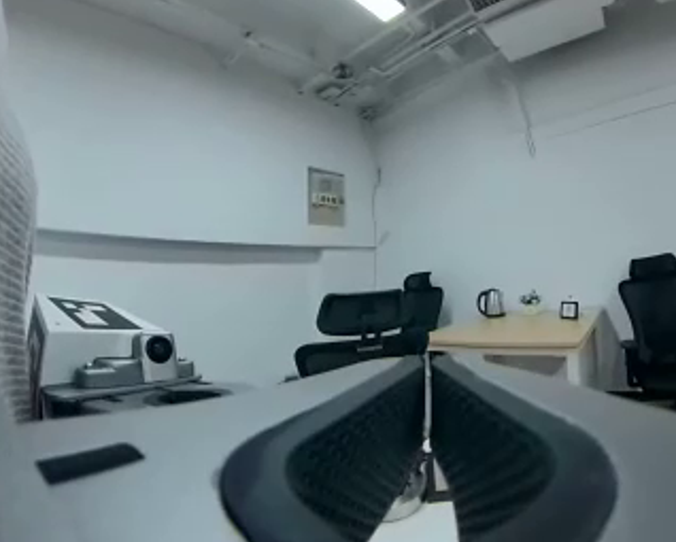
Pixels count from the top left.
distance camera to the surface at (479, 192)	8.2 ft
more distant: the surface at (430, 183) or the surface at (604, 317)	the surface at (430, 183)
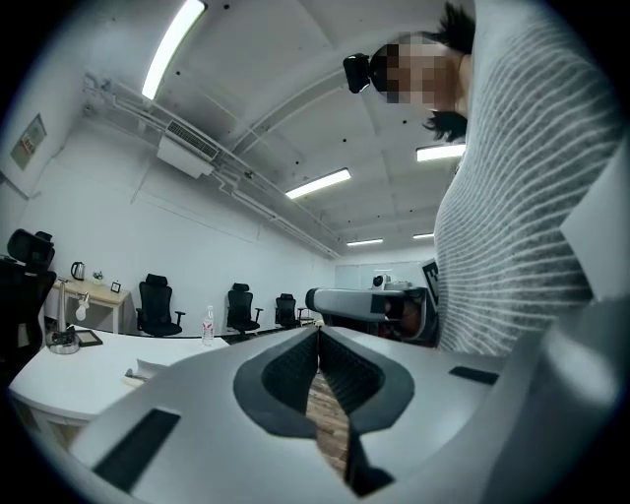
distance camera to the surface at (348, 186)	10.9 ft
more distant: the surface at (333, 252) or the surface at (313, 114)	the surface at (333, 252)
